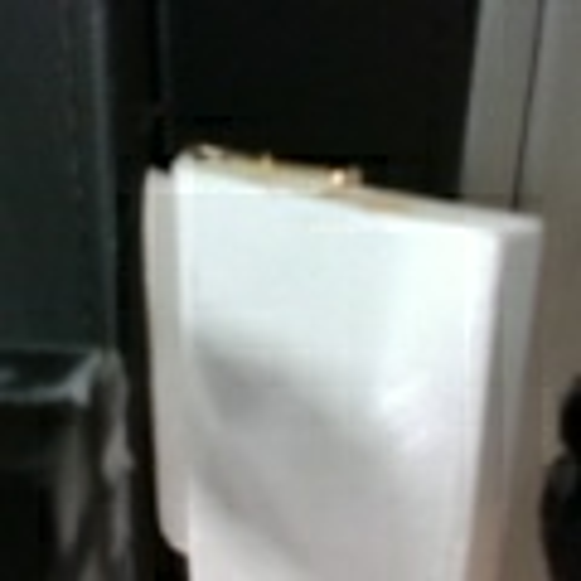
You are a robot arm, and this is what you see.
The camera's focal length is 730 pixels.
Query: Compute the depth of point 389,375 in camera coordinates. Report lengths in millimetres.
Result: It's about 47 mm away.
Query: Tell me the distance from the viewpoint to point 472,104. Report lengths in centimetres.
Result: 8.8 cm or so.
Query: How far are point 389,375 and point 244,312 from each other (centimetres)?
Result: Somewhere around 1.4 cm.
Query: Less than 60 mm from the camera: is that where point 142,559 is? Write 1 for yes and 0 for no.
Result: 0
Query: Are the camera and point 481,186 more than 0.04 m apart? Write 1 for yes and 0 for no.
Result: 1
